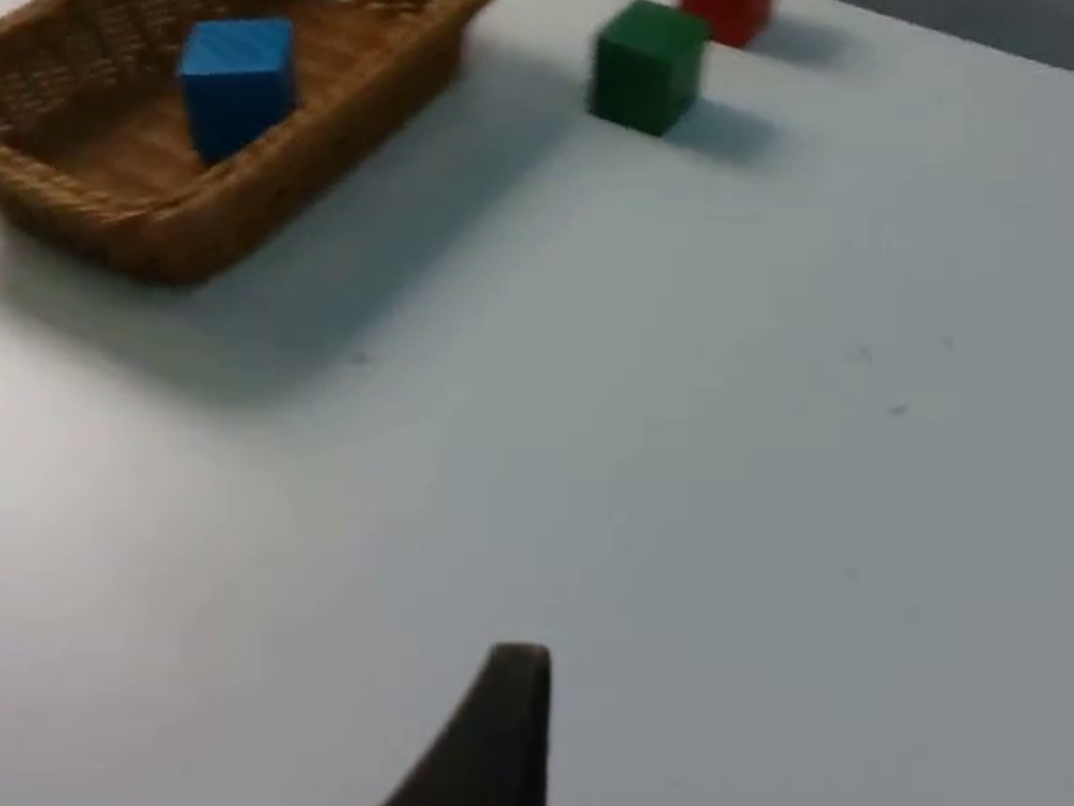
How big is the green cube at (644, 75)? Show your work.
True span: about 7.0 cm
Opposite edges: (631, 127), (662, 6)
Span in pixels = sqrt((662 - 631)^2 + (127 - 6)^2) = 125 px
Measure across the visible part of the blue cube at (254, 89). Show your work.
True span: about 5.3 cm
Opposite edges: (185, 93), (295, 88)
Span in pixels = sqrt((295 - 185)^2 + (93 - 88)^2) = 110 px
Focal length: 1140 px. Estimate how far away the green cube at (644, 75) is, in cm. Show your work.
Depth = focal length * true span / span in pixels = 1140 * 7.0 / 125 = 63.8 cm
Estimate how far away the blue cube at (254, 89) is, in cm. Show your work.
Depth = focal length * true span / span in pixels = 1140 * 5.3 / 110 = 54.9 cm
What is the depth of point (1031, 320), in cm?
56.4
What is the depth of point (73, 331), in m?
0.539
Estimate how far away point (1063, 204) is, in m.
0.626
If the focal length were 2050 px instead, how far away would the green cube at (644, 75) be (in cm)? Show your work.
Depth = focal length * true span / span in pixels = 2050 * 7.0 / 125 = 114.8 cm
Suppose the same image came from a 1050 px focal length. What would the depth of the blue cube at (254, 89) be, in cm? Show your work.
Depth = focal length * true span / span in pixels = 1050 * 5.3 / 110 = 50.6 cm
